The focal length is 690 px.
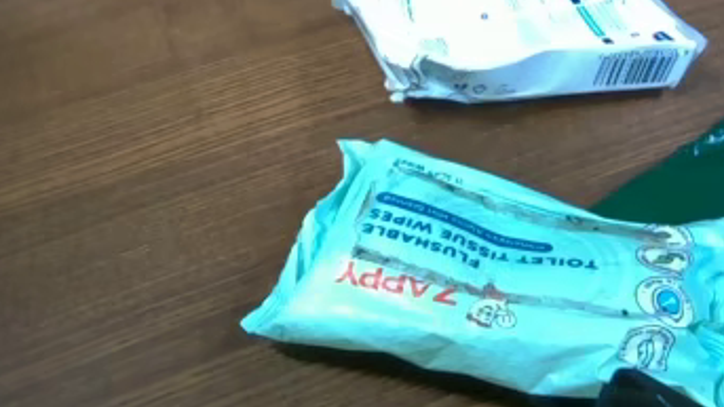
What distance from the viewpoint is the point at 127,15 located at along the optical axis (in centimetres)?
31.1

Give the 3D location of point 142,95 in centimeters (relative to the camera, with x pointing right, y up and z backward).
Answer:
(-9.3, 4.5, -27.8)

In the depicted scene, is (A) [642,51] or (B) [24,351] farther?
(A) [642,51]

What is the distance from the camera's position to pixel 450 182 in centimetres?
21.1

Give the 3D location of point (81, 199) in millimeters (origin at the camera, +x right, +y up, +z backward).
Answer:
(-105, 1, -245)

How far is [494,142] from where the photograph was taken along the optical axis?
10.43 inches

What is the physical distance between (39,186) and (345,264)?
132 millimetres

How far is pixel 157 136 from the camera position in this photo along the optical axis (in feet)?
0.868

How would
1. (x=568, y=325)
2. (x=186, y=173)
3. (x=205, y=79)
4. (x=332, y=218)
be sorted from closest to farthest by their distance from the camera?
(x=568, y=325), (x=332, y=218), (x=186, y=173), (x=205, y=79)

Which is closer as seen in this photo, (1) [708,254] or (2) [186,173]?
(1) [708,254]

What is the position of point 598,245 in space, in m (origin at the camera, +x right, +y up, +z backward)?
(0.062, -0.011, -0.196)

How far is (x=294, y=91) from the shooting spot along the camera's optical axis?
0.280 metres

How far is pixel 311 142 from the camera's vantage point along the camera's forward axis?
10.37 inches

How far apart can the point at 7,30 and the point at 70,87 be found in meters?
0.060

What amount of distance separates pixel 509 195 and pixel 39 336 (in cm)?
15.4

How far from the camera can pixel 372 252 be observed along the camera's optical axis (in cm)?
19.4

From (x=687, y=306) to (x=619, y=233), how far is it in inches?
0.95

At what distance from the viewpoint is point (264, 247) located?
23.4 centimetres

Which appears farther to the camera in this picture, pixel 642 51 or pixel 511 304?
pixel 642 51

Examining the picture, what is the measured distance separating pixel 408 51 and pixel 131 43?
0.427 ft

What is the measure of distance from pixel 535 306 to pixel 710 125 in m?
0.133

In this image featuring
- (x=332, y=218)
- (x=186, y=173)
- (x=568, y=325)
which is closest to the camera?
(x=568, y=325)

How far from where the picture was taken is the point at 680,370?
0.588ft
